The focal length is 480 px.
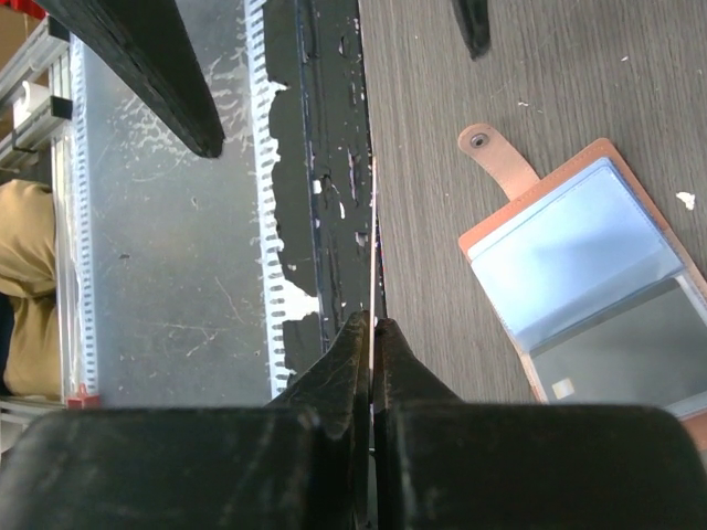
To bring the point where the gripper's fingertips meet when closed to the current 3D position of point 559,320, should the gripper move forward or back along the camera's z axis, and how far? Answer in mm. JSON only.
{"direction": "forward", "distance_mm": 107}

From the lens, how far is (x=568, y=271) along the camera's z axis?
254 mm

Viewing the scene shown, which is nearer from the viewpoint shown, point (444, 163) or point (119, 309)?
point (444, 163)

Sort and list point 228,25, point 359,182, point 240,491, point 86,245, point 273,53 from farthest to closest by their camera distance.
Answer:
point 86,245
point 228,25
point 273,53
point 359,182
point 240,491

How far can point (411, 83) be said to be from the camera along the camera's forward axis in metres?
0.334

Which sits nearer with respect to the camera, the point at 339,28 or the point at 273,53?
the point at 339,28

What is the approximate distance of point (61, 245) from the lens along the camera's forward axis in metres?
0.706

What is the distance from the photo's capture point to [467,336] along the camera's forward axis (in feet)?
0.992

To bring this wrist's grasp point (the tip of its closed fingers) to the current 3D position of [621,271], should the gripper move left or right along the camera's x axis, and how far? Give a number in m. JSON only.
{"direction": "right", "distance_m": 0.131}

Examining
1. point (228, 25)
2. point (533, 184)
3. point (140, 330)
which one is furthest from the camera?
point (140, 330)

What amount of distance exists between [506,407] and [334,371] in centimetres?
6.8

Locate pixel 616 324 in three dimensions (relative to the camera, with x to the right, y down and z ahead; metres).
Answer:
(0.133, 0.030, 0.232)

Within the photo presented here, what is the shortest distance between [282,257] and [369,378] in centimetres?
31.7

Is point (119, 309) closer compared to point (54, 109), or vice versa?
point (119, 309)

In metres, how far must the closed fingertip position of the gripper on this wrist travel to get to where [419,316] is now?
0.182

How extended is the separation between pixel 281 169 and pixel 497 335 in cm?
23.0

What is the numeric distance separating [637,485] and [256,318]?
0.413 metres

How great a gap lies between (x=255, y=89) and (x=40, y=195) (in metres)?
0.478

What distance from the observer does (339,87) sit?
37.6 centimetres

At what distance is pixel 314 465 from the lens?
40mm

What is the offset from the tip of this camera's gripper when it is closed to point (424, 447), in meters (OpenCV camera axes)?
(-0.001, -0.007, -0.116)

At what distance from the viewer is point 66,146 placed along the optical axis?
70.0cm

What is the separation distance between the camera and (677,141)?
9.04 inches

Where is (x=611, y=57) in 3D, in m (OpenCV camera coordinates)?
(0.140, -0.113, 0.251)

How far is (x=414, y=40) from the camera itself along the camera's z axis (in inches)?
13.10

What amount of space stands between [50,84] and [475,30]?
2.684 feet

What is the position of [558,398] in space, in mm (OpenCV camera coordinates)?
(109, 71, 246)
